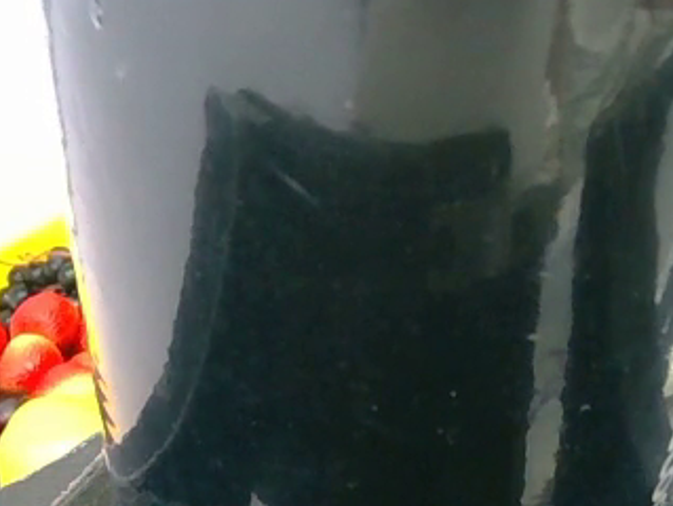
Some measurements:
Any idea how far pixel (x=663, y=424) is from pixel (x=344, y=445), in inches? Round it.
1
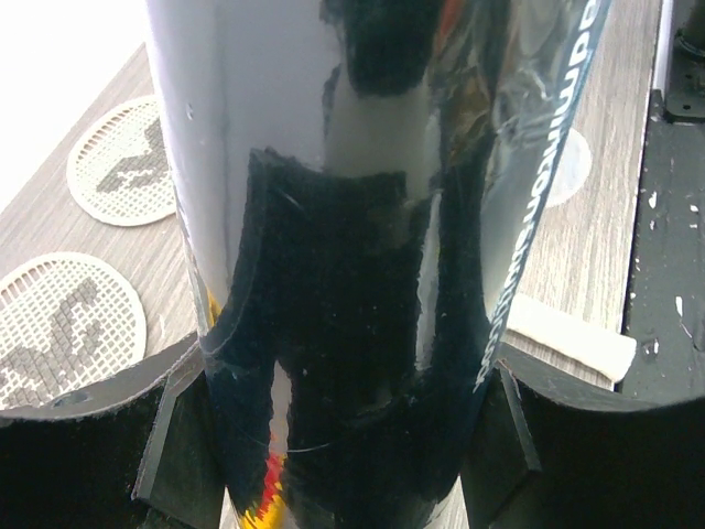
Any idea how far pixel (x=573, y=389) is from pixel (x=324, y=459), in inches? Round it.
2
